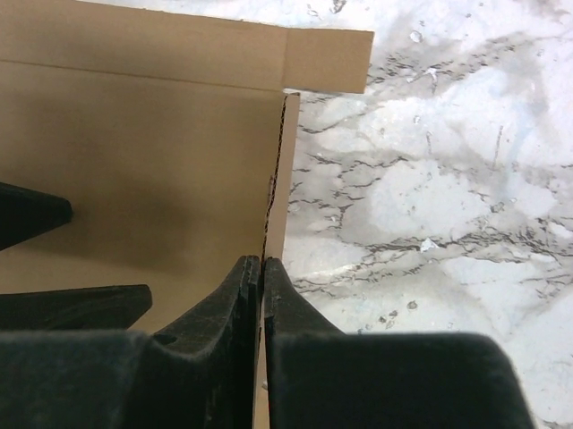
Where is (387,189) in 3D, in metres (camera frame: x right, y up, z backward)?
(0.053, 0.013, -0.208)

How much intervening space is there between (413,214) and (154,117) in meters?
0.14

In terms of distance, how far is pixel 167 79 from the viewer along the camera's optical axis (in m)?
0.18

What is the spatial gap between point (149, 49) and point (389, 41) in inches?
4.49

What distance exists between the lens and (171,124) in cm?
18.7

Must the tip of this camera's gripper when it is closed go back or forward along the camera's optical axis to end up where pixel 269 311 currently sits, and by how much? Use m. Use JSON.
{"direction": "back", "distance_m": 0.058}

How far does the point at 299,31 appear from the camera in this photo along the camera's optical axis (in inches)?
7.17

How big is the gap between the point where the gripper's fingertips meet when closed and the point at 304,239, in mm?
65

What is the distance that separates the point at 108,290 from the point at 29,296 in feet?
0.10

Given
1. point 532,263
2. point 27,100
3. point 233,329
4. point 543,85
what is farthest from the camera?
point 532,263

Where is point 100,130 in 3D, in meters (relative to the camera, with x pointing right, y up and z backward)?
(-0.089, 0.041, -0.184)

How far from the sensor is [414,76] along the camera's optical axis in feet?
0.64

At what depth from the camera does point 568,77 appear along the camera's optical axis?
0.20 meters

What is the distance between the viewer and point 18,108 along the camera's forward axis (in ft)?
0.58

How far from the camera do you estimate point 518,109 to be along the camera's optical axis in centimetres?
20.5

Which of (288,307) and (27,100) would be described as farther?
(27,100)

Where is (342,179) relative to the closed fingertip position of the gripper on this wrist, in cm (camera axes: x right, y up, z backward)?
(3.8, 3.8, -5.5)

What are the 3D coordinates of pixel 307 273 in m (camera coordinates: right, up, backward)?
(0.011, -0.032, -0.216)

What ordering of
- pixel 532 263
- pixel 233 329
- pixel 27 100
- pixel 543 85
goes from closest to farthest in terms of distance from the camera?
pixel 233 329, pixel 27 100, pixel 543 85, pixel 532 263

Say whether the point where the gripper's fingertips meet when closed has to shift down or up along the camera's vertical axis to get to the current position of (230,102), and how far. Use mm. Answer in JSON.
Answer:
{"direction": "up", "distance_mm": 74}

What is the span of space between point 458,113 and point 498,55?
3.3 centimetres

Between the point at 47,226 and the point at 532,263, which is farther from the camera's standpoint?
the point at 532,263

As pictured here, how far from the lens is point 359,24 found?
186mm

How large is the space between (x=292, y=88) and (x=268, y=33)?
27mm

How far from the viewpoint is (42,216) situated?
0.582 ft

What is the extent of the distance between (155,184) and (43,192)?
0.182 ft

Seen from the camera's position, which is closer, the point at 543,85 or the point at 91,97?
the point at 91,97
